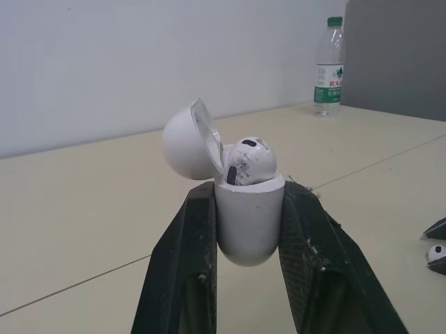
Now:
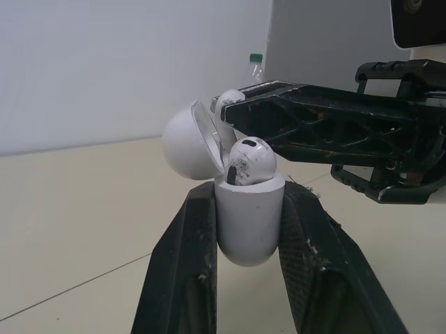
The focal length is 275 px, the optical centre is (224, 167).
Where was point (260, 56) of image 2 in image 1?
[340, 18]
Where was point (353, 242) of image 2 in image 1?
on the gripper
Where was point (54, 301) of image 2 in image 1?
hidden
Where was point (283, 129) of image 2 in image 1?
moved
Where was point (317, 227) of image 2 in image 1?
on the gripper
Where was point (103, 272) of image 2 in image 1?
hidden
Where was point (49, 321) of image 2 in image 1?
hidden
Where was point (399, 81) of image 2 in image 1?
out of view
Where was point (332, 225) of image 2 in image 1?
on the gripper
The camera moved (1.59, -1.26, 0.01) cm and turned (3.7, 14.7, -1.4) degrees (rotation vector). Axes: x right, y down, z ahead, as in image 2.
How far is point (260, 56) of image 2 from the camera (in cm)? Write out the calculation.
Same point in image 1: (340, 18)
Lens distortion: small
With the camera's turn undone = (340, 18) rotated by (-3.7, -14.7, 1.4) degrees = (264, 51)
Parallax in y = 51 - 56 = -5 px, too small to triangulate
Estimated depth ~ 67.8 cm
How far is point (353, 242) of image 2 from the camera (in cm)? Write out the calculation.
Same point in image 1: it moves with the camera, so can't triangulate
Estimated depth ~ 6.5 cm
